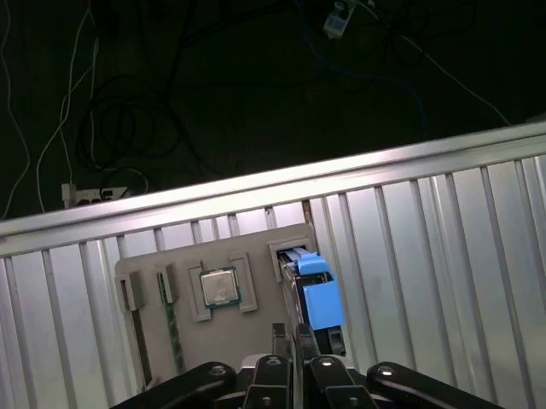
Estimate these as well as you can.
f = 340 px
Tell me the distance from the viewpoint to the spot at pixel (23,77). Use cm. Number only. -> 118.8
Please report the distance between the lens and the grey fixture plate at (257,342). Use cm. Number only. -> 34.6
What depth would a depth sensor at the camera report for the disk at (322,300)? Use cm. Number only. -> 19.8
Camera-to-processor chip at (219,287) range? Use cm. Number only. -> 33.4
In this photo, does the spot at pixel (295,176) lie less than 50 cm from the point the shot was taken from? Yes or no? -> Yes.
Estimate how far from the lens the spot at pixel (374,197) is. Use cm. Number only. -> 36.1
